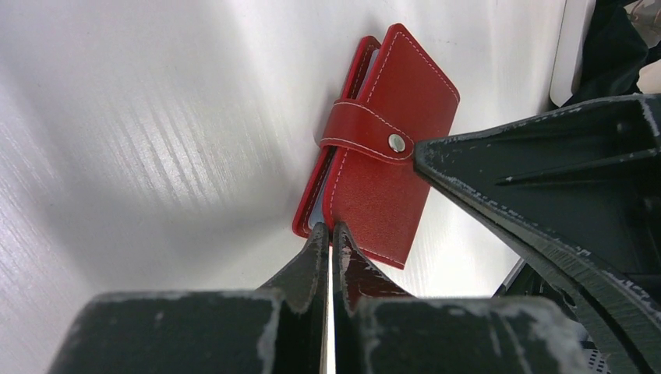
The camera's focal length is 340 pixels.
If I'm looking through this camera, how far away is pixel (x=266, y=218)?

5.6 inches

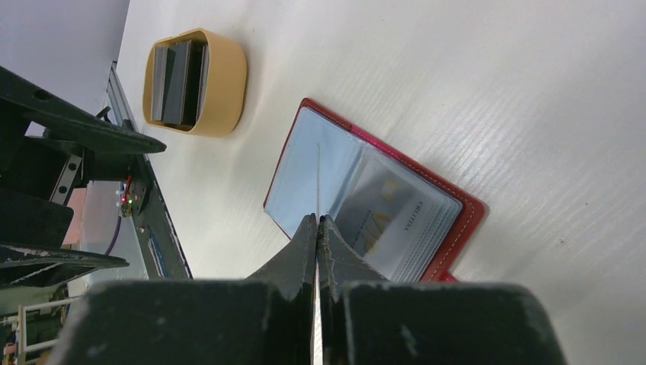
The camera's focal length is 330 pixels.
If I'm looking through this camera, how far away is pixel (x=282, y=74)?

11.1 inches

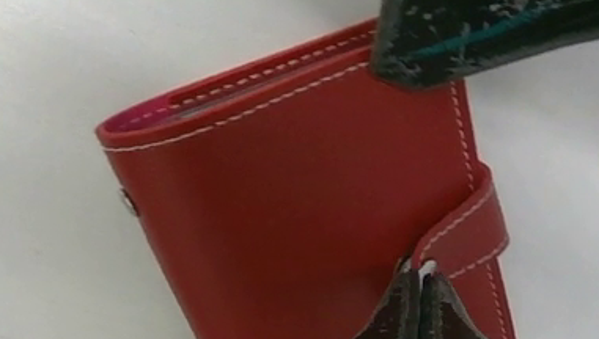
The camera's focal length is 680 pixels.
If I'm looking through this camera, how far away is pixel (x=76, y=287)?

6.4 inches

